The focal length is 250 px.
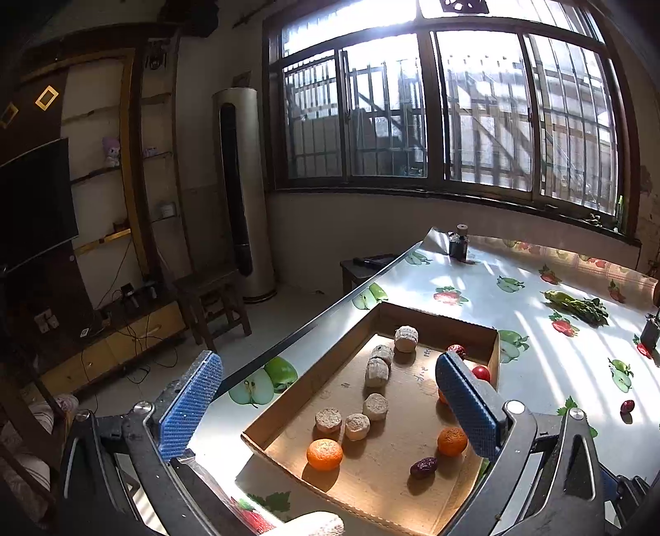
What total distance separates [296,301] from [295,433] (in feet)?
5.836

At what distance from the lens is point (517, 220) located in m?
1.036

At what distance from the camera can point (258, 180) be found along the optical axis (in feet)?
5.928

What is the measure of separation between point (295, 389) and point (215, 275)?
1390 millimetres

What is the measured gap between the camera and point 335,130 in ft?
5.405

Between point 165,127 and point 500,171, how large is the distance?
2252 mm

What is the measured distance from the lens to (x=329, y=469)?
0.185m

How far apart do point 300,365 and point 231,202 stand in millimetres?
1709

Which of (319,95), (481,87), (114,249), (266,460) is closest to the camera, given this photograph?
(266,460)

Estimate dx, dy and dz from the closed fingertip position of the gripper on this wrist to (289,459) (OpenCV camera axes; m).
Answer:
(-0.040, 0.149, 0.076)

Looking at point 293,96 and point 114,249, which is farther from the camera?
point 293,96

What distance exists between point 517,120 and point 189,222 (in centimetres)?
229.6

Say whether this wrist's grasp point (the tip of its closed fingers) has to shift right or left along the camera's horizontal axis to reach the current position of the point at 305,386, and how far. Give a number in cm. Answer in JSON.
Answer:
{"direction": "left", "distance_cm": 2.8}

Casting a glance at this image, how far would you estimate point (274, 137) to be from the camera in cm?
183.7

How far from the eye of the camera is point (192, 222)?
1699 millimetres

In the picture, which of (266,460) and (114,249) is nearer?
(266,460)

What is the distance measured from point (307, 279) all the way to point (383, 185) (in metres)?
0.984

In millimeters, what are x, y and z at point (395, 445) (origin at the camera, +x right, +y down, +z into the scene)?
(68, 172, 213)

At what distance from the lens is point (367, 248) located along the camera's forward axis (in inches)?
65.44

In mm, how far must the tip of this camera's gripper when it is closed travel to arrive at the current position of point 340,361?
220

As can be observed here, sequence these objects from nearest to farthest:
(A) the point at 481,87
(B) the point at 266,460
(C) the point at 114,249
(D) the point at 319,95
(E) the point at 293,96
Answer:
(B) the point at 266,460 → (A) the point at 481,87 → (C) the point at 114,249 → (D) the point at 319,95 → (E) the point at 293,96

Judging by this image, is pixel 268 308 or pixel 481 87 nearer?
pixel 481 87

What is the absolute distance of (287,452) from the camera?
0.214 m

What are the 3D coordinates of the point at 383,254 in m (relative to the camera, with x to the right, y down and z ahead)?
(0.347, -0.153, 1.611)

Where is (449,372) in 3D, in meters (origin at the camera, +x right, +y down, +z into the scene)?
(0.049, 0.039, 0.090)

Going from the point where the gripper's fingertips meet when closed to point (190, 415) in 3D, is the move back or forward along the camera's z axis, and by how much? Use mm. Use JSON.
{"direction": "back", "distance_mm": 59}

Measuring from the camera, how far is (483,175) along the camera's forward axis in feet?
3.943
